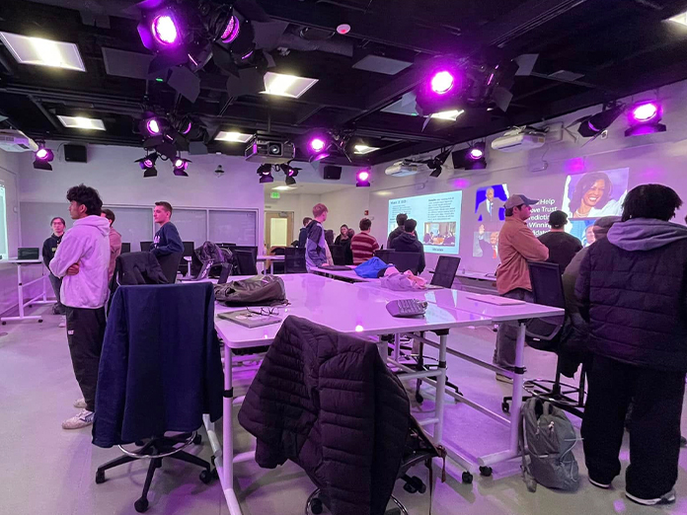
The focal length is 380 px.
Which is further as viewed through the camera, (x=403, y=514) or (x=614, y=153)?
(x=614, y=153)

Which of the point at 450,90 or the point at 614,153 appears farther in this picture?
the point at 614,153

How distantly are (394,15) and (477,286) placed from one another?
4692mm

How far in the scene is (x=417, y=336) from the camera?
291 centimetres

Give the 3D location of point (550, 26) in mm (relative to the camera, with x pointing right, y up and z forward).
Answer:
(1683, 1890, 3201)

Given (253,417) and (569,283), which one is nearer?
(253,417)

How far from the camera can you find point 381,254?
4926 mm

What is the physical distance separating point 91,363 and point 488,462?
2.58 meters

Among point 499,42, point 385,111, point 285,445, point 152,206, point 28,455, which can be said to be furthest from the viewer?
point 152,206

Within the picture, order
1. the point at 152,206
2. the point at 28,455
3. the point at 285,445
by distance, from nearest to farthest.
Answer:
the point at 285,445 → the point at 28,455 → the point at 152,206

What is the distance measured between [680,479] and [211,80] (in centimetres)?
508

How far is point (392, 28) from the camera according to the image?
3079 mm

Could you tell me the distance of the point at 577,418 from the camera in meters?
3.00

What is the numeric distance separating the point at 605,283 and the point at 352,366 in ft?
5.46

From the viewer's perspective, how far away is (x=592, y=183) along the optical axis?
4.89 meters

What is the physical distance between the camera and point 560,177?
17.3 feet

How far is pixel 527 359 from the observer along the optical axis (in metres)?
4.37

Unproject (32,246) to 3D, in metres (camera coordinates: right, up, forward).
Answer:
(-5.81, 0.21, 6.91)

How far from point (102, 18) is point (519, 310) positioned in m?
3.72

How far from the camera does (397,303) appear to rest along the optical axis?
2025 mm

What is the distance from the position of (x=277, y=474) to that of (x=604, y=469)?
5.97 feet

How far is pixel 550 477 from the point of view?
216 centimetres

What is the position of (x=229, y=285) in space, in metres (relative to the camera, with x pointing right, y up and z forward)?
(-0.72, -0.18, 2.37)
